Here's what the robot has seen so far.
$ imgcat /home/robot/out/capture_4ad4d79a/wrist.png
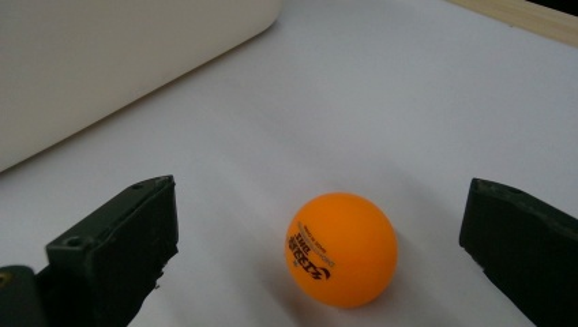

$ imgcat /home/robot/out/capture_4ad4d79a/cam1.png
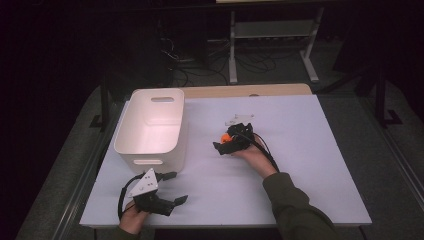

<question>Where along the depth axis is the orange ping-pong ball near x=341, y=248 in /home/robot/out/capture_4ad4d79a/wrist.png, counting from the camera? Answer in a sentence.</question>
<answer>Judging by eye, the orange ping-pong ball near x=341, y=248 in /home/robot/out/capture_4ad4d79a/wrist.png is 92 millimeters from the camera.</answer>
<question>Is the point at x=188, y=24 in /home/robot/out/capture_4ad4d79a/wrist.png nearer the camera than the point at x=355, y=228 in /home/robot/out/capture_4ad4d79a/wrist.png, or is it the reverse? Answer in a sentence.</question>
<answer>Of the point at x=188, y=24 in /home/robot/out/capture_4ad4d79a/wrist.png and the point at x=355, y=228 in /home/robot/out/capture_4ad4d79a/wrist.png, the camera is closer to the point at x=355, y=228 in /home/robot/out/capture_4ad4d79a/wrist.png.</answer>
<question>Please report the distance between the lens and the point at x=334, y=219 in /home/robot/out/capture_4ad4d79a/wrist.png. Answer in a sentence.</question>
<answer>The point at x=334, y=219 in /home/robot/out/capture_4ad4d79a/wrist.png lies at roughly 97 millimeters from the camera.</answer>
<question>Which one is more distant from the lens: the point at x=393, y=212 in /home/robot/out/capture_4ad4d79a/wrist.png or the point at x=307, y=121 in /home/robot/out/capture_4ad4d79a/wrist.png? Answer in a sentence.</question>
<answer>Comparing the point at x=307, y=121 in /home/robot/out/capture_4ad4d79a/wrist.png and the point at x=393, y=212 in /home/robot/out/capture_4ad4d79a/wrist.png, the more distant object is the point at x=307, y=121 in /home/robot/out/capture_4ad4d79a/wrist.png.</answer>
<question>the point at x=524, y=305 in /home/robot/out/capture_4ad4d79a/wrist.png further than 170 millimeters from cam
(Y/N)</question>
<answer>N.</answer>
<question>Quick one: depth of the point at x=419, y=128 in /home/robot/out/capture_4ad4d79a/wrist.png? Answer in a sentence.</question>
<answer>The camera sees the point at x=419, y=128 in /home/robot/out/capture_4ad4d79a/wrist.png at a depth of 166 millimeters.</answer>
